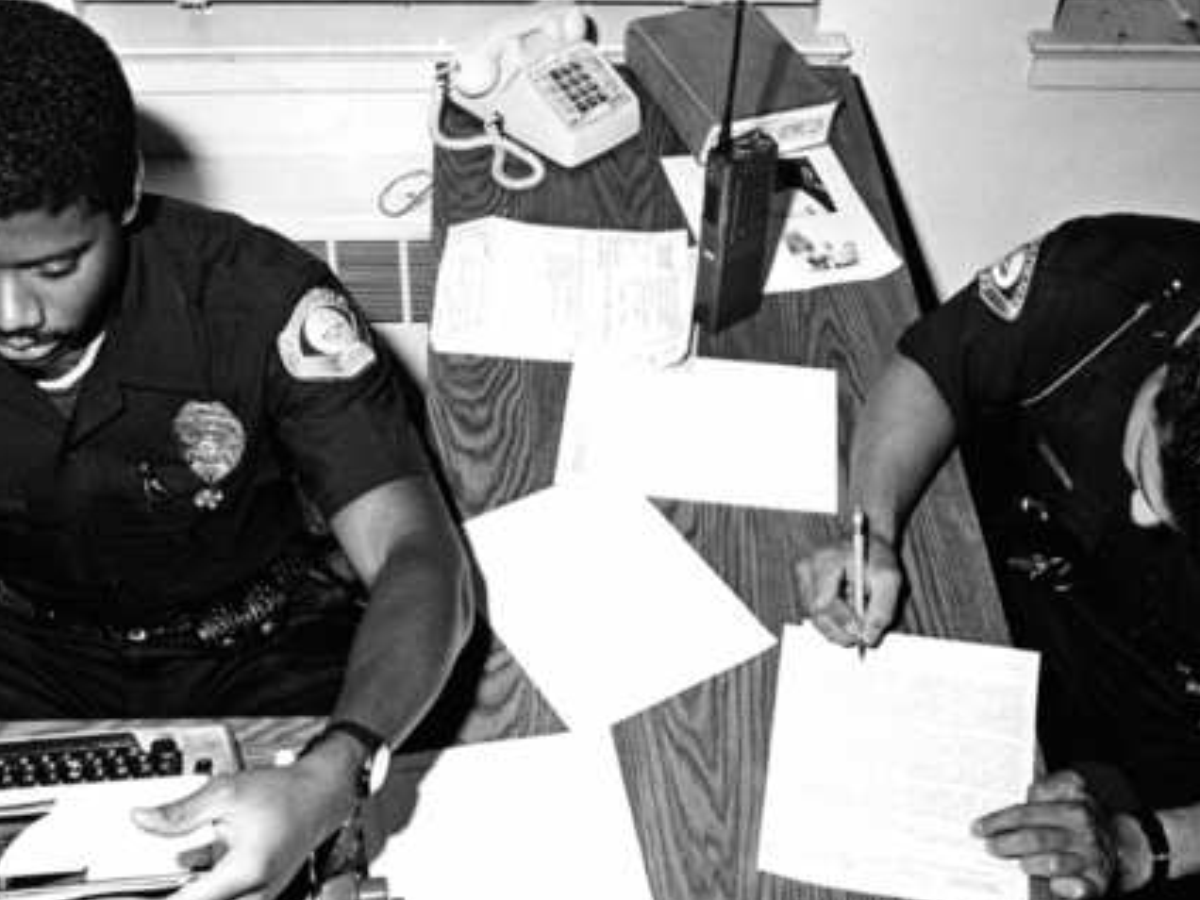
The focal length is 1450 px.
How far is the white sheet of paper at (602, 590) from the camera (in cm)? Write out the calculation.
Opposite edges: (501, 643), (695, 549)
True size parallel to the image plane ~ 21.4 cm
Size in pixels = sqrt((695 - 501)**2 + (643 - 549)**2) = 216 px
Distance from the camera = focal length * true size / size in pixels = 1450 * 21.4 / 216 = 143.7 cm
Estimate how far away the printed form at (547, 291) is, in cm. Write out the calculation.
Opposite edges: (433, 286), (694, 303)
True size parallel to the image plane ~ 31.7 cm
Size in pixels = sqrt((694 - 433)**2 + (303 - 286)**2) = 262 px
Distance from the camera = focal length * true size / size in pixels = 1450 * 31.7 / 262 = 175.4 cm
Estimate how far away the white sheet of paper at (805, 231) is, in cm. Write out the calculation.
Opposite edges: (660, 159), (901, 268)
True size parallel to the image plane ~ 34.0 cm
Size in pixels = sqrt((901 - 660)**2 + (268 - 159)**2) = 265 px
Distance from the camera = focal length * true size / size in pixels = 1450 * 34.0 / 265 = 186.0 cm
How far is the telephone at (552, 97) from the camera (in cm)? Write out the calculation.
Opposite edges: (440, 148), (605, 52)
True size parallel to the image plane ~ 25.8 cm
Size in pixels = sqrt((605 - 440)**2 + (148 - 52)**2) = 191 px
Distance from the camera = focal length * true size / size in pixels = 1450 * 25.8 / 191 = 195.9 cm
